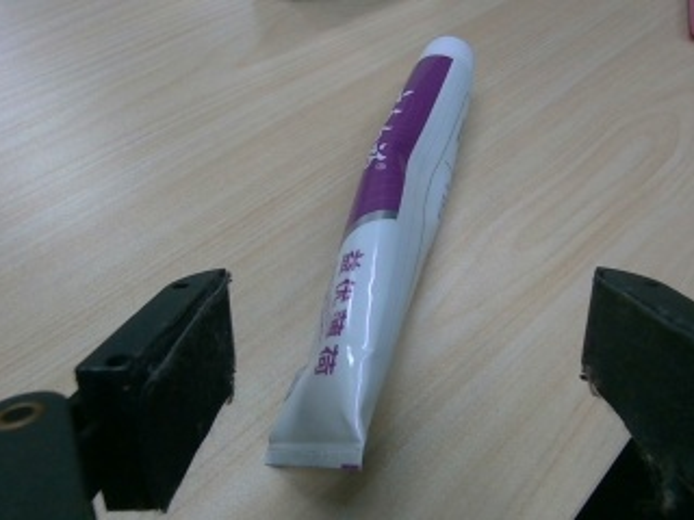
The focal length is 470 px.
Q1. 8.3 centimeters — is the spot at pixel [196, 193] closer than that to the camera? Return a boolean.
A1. False

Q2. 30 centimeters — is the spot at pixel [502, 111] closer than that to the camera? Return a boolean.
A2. True

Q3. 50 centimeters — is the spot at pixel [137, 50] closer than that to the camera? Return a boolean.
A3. True

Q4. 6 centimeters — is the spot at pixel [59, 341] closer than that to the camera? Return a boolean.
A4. False

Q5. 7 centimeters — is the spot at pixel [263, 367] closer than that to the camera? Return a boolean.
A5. False

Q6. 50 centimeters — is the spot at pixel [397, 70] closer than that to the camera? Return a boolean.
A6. True

